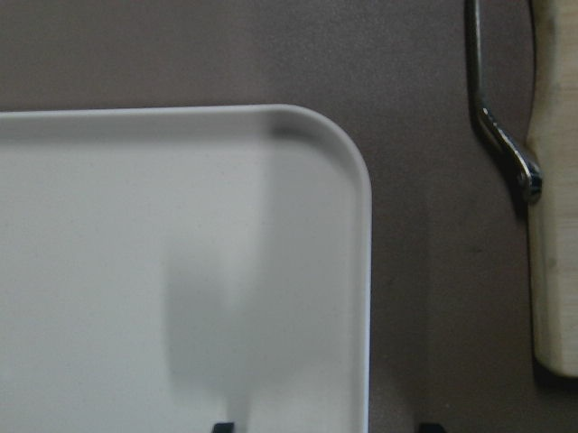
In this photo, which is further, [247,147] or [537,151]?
[247,147]

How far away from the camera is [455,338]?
14.7cm

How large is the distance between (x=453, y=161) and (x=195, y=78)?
104 mm

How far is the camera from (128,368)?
0.166 m

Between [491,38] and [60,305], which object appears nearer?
[491,38]

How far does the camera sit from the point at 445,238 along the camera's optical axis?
0.148m

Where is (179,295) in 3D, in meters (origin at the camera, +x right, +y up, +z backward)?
(-0.044, -0.032, -0.164)

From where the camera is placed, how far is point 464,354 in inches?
5.76

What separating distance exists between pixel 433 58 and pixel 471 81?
0.053 ft

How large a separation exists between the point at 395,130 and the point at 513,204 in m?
0.049

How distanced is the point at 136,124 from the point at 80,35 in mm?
48

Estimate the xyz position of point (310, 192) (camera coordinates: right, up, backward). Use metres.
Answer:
(0.008, 0.008, -0.157)

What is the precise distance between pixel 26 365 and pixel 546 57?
0.230m

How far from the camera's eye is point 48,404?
0.170 meters

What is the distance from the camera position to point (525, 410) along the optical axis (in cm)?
14.3

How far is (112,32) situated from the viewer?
6.83 inches

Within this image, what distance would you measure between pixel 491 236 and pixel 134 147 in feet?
0.460

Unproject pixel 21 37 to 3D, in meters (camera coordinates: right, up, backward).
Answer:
(-0.117, 0.077, -0.181)

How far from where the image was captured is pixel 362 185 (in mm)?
153

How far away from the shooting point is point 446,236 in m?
0.148

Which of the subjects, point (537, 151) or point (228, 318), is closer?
point (537, 151)
